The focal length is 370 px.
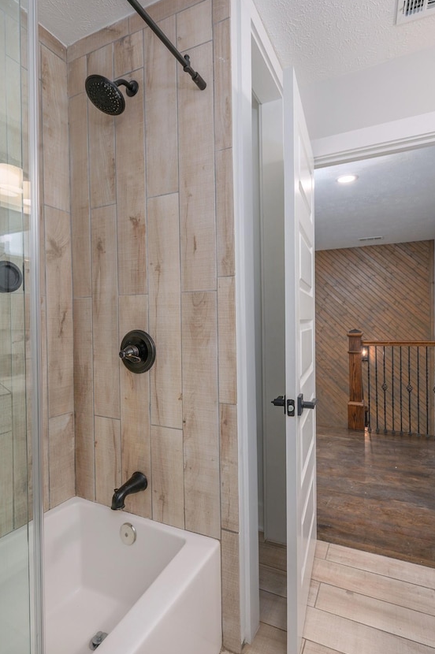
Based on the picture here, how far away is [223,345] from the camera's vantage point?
1.33 metres

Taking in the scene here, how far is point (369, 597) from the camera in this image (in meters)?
1.63

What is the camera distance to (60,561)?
1.52m

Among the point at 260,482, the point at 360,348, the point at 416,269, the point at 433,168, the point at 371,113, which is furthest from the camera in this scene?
the point at 416,269

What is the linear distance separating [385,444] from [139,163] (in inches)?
140

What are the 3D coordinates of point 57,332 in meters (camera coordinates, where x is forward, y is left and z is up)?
(1.64, 0.71, -0.03)

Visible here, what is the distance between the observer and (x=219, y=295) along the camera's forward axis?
1.33 metres

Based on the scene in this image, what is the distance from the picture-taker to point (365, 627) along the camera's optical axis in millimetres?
1463

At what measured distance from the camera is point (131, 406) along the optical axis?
155 centimetres

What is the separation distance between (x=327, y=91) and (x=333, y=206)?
2.29 metres

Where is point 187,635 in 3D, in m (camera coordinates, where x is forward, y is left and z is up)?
(1.14, 0.09, -0.95)

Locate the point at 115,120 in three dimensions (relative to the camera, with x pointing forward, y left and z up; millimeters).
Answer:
(1540, 427, 867)

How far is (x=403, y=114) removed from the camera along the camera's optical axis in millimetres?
1717

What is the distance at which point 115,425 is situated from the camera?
1602 millimetres

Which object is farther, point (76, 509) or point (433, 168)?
point (433, 168)

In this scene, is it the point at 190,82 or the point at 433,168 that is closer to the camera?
the point at 190,82

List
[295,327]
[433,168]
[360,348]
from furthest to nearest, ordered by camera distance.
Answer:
1. [360,348]
2. [433,168]
3. [295,327]

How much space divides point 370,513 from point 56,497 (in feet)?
6.25

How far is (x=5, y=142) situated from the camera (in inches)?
28.7

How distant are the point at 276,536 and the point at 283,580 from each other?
0.28 m

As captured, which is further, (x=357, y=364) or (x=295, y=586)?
(x=357, y=364)

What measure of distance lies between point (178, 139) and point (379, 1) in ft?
3.15

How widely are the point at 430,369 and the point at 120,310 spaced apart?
5.47m
